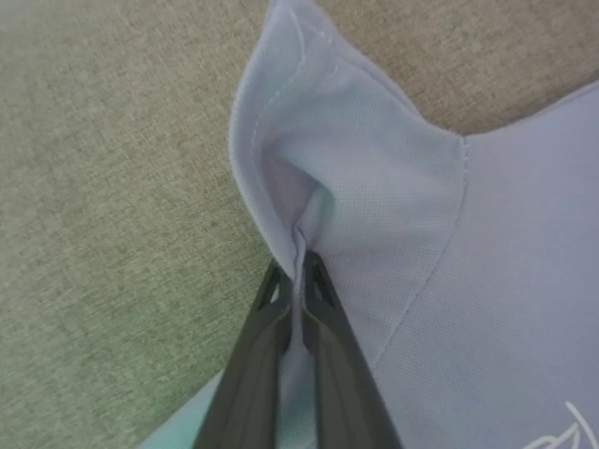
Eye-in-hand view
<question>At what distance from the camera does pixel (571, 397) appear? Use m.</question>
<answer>Roughly 0.096 meters from the viewpoint.</answer>
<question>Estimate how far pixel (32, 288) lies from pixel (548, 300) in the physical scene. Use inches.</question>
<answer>Around 7.0 inches, point to point.</answer>
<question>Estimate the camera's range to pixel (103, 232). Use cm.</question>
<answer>10.6 centimeters.</answer>
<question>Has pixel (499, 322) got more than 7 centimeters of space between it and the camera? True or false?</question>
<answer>True</answer>
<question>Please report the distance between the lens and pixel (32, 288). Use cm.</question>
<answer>Around 10.6 centimeters.</answer>
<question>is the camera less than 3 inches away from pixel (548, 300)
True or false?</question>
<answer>False</answer>
